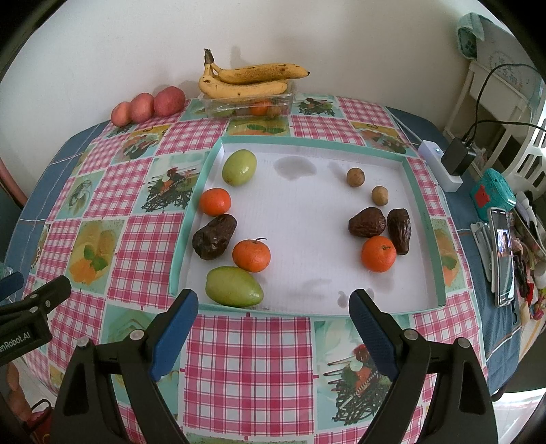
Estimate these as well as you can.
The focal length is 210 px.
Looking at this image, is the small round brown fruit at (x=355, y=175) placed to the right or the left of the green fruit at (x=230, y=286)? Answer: Right.
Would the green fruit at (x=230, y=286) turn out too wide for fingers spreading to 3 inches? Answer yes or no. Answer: No.
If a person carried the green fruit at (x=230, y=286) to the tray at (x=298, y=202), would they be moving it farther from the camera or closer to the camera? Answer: Farther.
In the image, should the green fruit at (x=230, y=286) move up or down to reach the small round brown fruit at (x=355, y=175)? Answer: Up.
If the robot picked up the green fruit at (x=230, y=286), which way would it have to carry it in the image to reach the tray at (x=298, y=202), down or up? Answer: Up.
